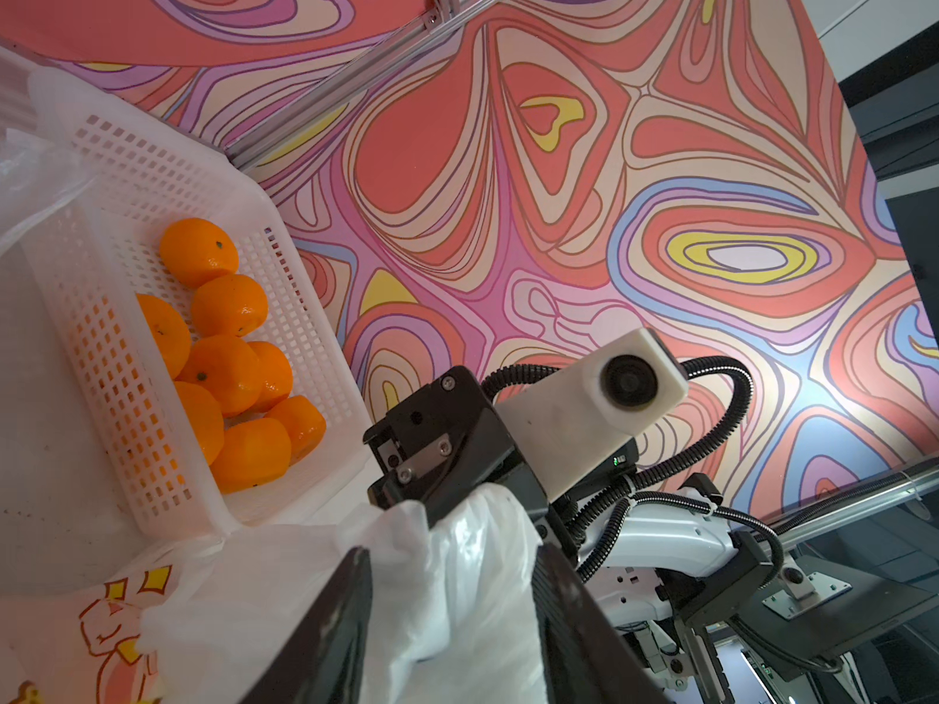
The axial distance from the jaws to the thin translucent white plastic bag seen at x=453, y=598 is 0.8 centimeters.
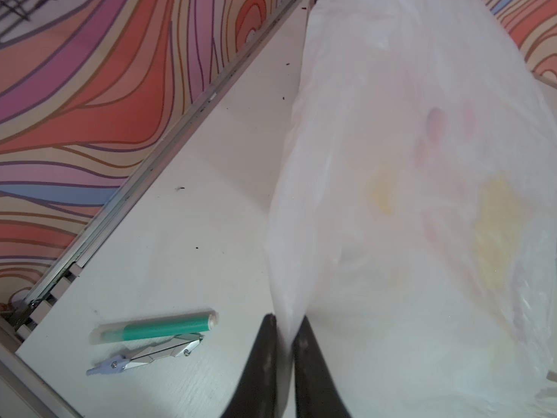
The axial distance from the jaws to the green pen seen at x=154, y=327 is 12.3 centimeters.
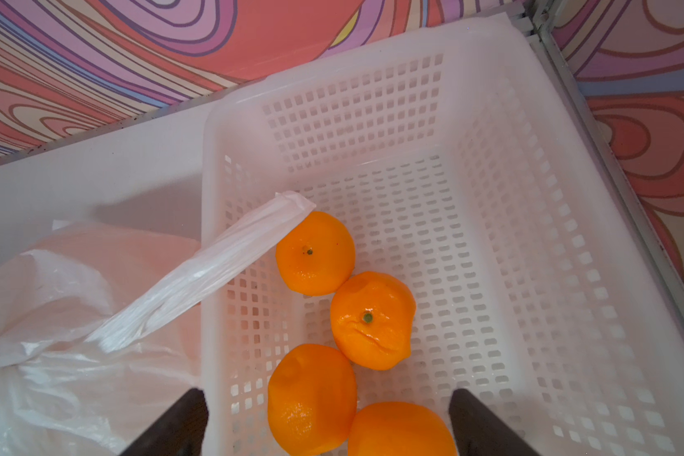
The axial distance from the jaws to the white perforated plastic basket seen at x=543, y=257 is 11.9 centimeters.
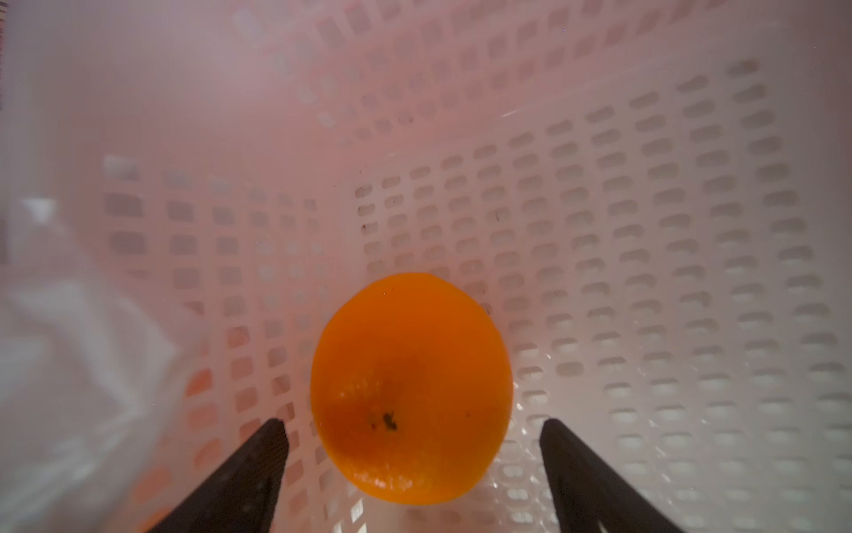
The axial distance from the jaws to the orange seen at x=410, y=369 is 0.7 centimeters.
